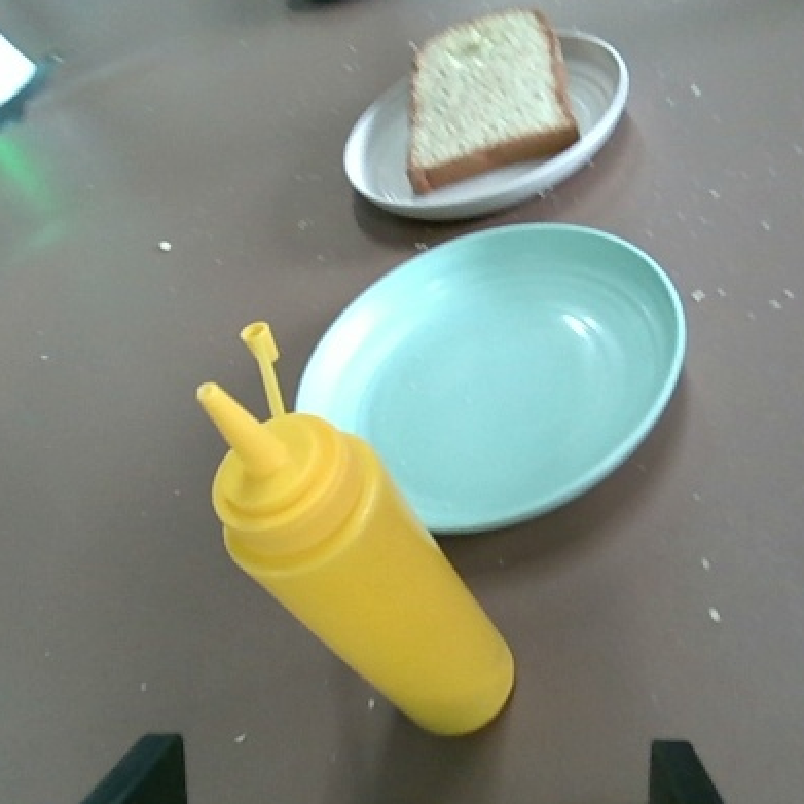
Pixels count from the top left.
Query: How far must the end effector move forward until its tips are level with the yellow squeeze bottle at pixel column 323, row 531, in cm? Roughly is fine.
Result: 4 centimeters ahead.
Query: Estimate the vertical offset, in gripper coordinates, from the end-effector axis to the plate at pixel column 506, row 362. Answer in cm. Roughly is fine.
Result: It's 8 centimeters up in the gripper's frame.
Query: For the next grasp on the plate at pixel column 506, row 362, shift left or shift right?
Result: Right, as far as I can tell.
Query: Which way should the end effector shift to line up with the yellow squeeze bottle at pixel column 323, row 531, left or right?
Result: Left, as far as I can tell.
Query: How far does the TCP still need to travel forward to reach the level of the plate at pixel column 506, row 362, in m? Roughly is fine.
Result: 0.26 meters from the fingertips.
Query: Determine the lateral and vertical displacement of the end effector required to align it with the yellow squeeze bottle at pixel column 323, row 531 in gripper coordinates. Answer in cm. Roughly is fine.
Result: Go 3 centimeters left and 4 centimeters up.
